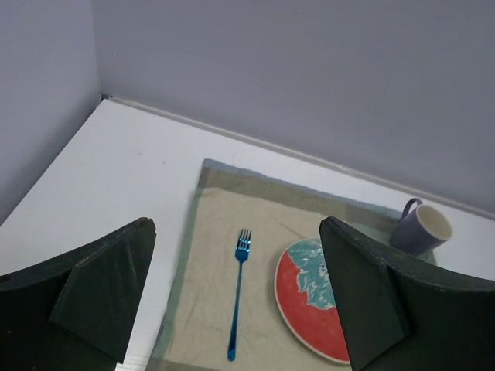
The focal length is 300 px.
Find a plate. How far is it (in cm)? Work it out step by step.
Position in the image: (303, 287)
Edges: (292, 245), (319, 354)
Size in the image = √((319 − 292)² + (354 − 245)²) = 112 px
True size ≈ 17.7 cm
Distance = focal length × true size / size in the image = 300 × 17.7 / 112 = 47.4 cm
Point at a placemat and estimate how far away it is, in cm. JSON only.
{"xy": [236, 199], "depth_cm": 59.4}
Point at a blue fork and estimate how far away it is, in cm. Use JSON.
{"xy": [243, 250], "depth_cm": 52.7}
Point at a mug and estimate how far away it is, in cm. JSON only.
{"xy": [423, 228], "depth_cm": 56.3}
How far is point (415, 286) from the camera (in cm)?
6.7
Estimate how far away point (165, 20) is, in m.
0.571
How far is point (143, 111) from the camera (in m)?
0.693
